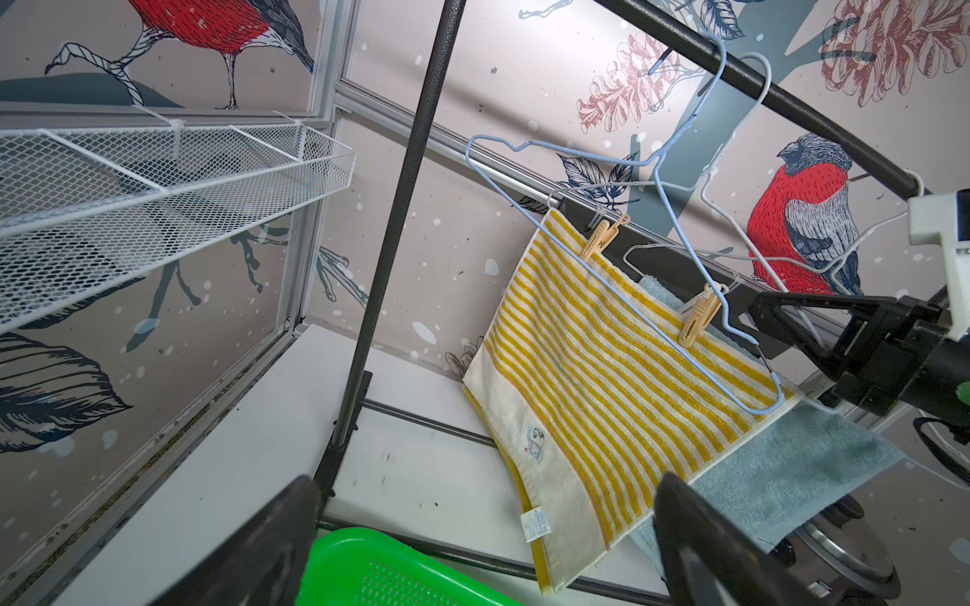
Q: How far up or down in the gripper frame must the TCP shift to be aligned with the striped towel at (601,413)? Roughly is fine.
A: Down 0.23 meters
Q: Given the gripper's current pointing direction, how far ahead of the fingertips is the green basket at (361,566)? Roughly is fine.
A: Around 0.13 meters
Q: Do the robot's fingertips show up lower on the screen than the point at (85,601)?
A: No
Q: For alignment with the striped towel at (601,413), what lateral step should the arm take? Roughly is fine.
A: Right 0.15 meters
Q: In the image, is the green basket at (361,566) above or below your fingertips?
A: Below
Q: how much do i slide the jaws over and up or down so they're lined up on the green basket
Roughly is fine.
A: Left 0.12 meters, down 0.30 meters
